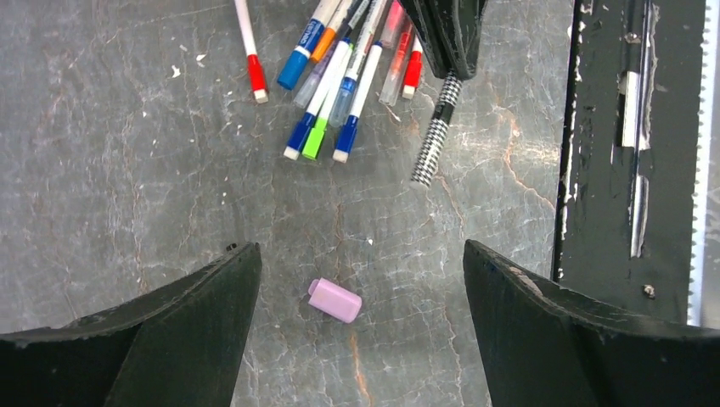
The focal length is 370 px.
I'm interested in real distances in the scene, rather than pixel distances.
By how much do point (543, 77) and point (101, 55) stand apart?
1.297 feet

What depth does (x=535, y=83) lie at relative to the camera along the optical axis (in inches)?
12.95

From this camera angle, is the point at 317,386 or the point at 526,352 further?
the point at 317,386

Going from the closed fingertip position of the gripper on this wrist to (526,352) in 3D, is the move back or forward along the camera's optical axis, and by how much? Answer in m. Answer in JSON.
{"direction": "back", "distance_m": 0.059}

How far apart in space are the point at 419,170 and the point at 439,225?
0.15 m

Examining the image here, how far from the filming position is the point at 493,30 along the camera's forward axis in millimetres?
331

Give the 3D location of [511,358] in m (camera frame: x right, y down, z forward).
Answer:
(0.040, 0.042, 0.100)

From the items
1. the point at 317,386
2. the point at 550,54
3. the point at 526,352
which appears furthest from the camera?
the point at 550,54

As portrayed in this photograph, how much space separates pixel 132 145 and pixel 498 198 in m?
0.32

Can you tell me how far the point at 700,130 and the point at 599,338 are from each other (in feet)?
1.25

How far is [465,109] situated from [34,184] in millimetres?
380

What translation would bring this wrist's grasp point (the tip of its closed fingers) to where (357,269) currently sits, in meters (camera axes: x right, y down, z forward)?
(-0.005, 0.037, 0.165)

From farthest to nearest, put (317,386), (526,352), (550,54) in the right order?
(550,54) → (317,386) → (526,352)

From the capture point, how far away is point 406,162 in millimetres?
322

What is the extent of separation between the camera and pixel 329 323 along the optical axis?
1.021 feet

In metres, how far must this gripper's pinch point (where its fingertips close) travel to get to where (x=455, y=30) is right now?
0.10

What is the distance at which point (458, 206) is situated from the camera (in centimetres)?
32.0

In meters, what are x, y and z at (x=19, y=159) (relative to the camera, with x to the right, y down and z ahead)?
(-0.298, -0.039, 0.313)

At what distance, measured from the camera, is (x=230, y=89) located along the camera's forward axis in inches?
12.67

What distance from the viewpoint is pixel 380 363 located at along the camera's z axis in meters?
0.31

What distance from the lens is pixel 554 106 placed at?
1.077 feet

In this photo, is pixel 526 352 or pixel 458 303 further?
pixel 458 303

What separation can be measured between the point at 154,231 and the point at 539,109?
1.163 feet

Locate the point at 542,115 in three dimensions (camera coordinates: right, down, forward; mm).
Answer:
(158, -80, 327)

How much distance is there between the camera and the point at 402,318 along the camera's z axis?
1.027ft

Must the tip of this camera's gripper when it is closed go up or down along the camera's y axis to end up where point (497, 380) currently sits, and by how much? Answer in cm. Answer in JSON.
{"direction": "down", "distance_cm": 3.5}
